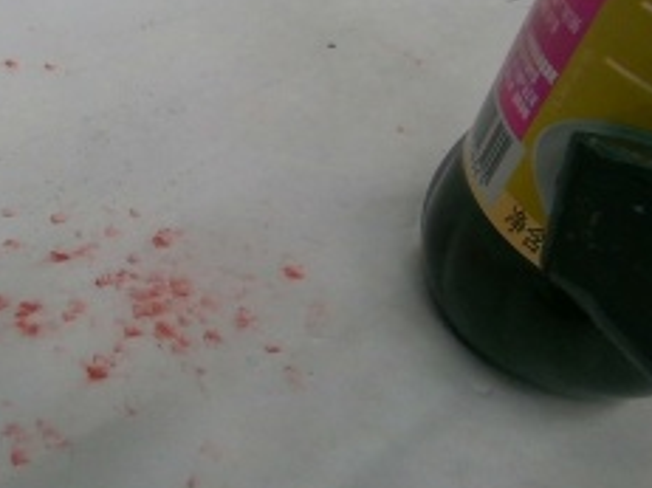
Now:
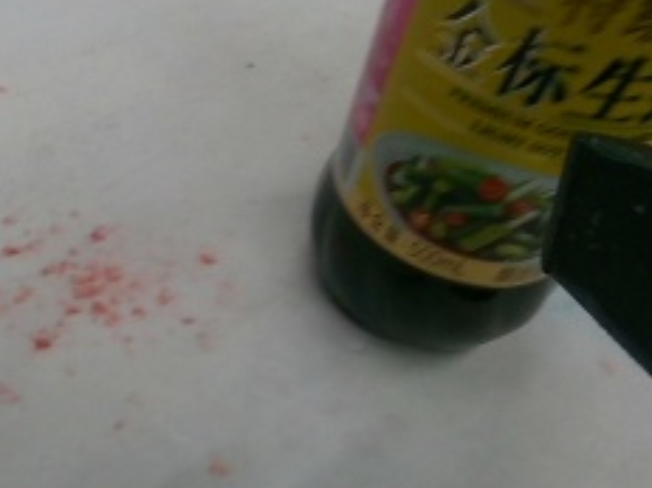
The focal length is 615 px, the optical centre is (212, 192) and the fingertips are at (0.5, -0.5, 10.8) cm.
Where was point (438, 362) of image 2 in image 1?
[587, 413]
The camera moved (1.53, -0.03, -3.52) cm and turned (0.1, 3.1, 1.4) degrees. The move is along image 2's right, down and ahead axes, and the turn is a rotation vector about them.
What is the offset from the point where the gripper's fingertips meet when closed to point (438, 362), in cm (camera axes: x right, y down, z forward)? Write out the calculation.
Same point in image 1: (587, 413)
Lens distortion: small
Without the rotation = (587, 413) rotated by (-0.1, -3.1, -1.4) degrees = (548, 399)
Disparity in x = 548 − 438 = 110 px
Pixels from centre = 548 − 212 = 336 px
Depth = (focal length × move right − pixels from centre × move ahead) ÷ disparity = (615 × 1.53 − 336 × (-3.52)) ÷ 110 = (940.95 − (-1182.72)) ÷ 110 = 2123.67 ÷ 110 = 19.3 cm
Right of the camera = (x − centre x) × depth ÷ focal length = (438 − 212) × 19.3 ÷ 615 = 7.1 cm
Down from the camera = (y − centre y) × depth ÷ focal length = (362 − 192) × 19.3 ÷ 615 = 5.3 cm
Offset = (right, down, depth) − fingertips = (7.1, 5.3, 19.3) − (0.5, -0.5, 10.8) = (6.6, 5.8, 8.5) cm
Between the fingers? no
